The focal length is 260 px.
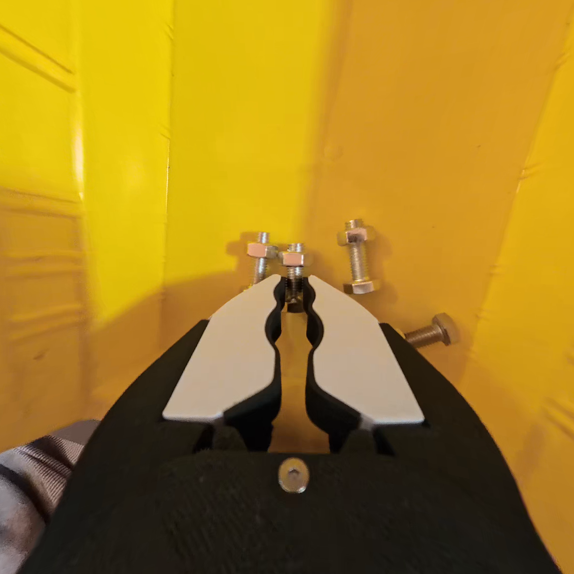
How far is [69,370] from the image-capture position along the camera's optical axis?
121 millimetres

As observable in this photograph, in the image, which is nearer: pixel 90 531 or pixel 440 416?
pixel 90 531

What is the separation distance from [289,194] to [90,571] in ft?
0.472

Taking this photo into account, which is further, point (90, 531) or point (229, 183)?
point (229, 183)

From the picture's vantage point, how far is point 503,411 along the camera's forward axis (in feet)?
0.373

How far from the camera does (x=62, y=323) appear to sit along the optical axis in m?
0.114

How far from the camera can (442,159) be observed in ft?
0.420

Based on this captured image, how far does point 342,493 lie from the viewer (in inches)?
1.84

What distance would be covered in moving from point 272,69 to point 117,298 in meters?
0.140

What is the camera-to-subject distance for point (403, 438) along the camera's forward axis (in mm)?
59

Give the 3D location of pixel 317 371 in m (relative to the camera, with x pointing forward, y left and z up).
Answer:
(0.076, -0.009, -0.025)

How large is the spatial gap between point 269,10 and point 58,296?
0.535 feet

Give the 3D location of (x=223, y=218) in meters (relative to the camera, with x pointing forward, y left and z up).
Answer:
(0.154, 0.036, 0.040)

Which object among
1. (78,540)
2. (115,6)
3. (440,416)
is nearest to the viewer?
(78,540)

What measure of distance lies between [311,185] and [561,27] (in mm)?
123

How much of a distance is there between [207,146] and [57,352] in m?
0.123

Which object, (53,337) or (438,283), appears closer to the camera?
(53,337)

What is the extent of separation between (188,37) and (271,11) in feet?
0.145

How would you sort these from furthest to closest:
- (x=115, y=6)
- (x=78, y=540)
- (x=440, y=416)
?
(x=115, y=6) > (x=440, y=416) > (x=78, y=540)

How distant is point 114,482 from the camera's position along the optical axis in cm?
5.2

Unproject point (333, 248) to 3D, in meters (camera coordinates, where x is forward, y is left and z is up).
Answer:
(0.145, -0.026, 0.021)

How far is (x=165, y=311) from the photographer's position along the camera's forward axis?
0.172m

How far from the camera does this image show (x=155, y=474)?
0.164 feet
